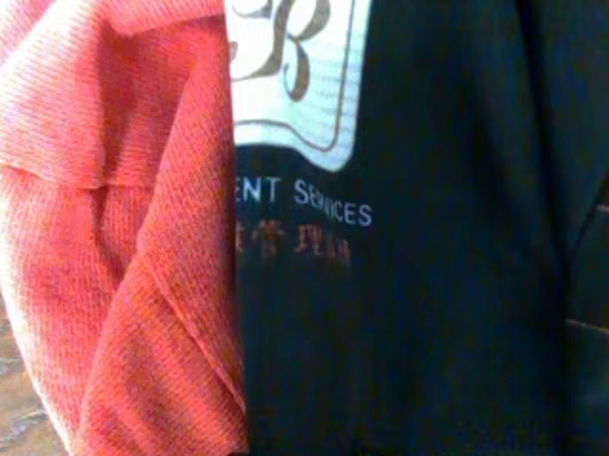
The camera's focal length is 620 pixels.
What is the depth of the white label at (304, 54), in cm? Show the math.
Real size ≈ 1.8 cm
Edge pixels: (231, 54), (362, 54)
Apparent size = 362 - 231 = 131 px
Distance = focal length × real size / apparent size = 620 × 1.8 / 131 = 8.5 cm
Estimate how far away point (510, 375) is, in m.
0.092
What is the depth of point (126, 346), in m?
0.090
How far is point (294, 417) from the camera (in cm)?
8.7
